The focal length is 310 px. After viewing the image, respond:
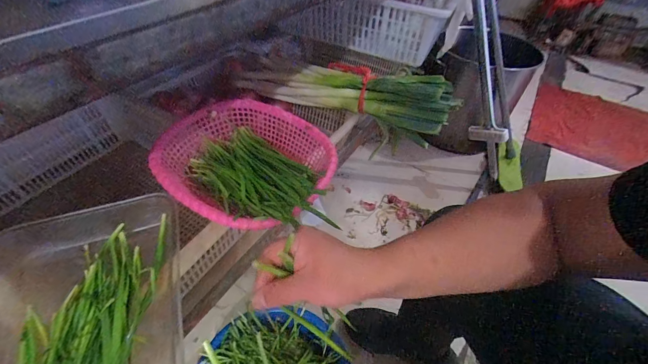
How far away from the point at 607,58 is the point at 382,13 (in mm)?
1961

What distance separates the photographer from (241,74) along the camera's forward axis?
0.882 metres

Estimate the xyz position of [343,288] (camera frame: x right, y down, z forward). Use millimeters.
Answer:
(19, 103, 297)

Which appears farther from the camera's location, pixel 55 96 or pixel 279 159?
pixel 279 159

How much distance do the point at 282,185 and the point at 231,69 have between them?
1.816ft

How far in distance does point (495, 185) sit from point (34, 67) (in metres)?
1.244

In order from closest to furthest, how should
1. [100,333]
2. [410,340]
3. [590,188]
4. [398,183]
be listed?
[590,188] < [100,333] < [410,340] < [398,183]

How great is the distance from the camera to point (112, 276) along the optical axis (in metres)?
0.447

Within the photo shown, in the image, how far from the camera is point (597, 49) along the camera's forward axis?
1.983 meters

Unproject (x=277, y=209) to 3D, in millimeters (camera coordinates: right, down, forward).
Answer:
(-67, 40, 447)

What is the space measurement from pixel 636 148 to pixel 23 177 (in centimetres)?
224.7

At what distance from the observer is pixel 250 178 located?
0.503 metres

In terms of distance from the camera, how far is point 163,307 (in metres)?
0.426

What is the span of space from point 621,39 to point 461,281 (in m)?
2.619

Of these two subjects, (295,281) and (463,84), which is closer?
(295,281)

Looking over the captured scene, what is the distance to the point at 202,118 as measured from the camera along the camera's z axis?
23.88 inches

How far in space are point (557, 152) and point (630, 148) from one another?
0.410 metres

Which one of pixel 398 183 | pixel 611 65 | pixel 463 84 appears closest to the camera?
pixel 463 84

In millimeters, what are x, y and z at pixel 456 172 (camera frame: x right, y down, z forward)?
(547, -39, 1281)

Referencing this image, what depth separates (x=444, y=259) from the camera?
330mm

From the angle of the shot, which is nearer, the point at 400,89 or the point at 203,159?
the point at 203,159

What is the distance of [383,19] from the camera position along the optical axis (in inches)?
39.63

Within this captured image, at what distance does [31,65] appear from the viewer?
0.247 metres
